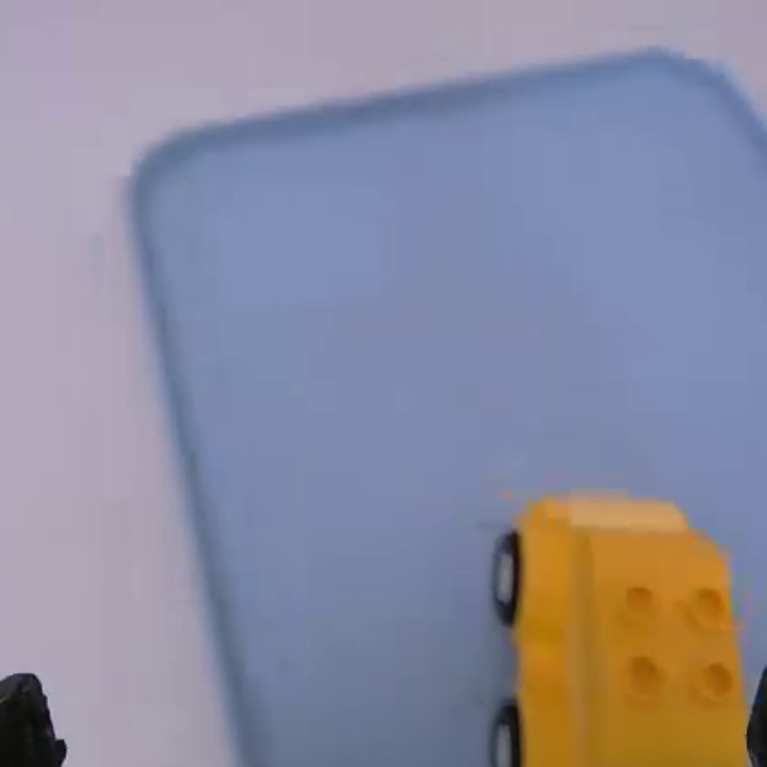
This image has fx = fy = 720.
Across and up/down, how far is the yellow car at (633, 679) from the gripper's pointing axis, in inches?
2.0 in right, then 1.6 in down
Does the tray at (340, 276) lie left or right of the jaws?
left
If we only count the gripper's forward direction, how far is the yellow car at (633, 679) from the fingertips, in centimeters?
4.9 cm
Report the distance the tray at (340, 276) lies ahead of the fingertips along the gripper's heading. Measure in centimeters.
21.4 cm
